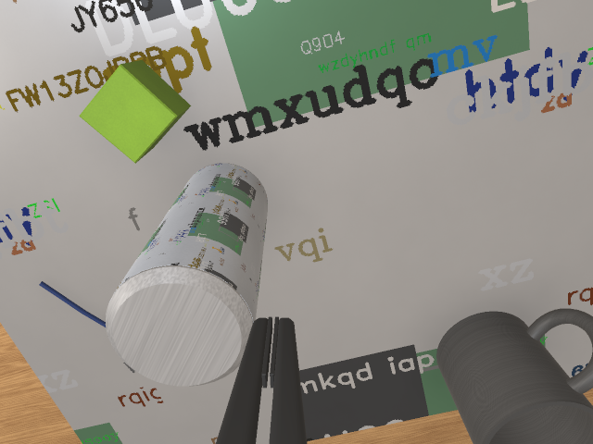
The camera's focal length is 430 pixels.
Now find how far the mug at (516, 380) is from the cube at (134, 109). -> Approx. 262 mm
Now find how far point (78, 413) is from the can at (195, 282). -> Approx. 279 mm
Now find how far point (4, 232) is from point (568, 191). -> Approx. 365 mm
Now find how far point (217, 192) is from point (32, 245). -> Approx. 156 mm
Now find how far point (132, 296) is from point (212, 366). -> Approx. 39 mm
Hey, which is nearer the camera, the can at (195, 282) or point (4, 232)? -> The can at (195, 282)
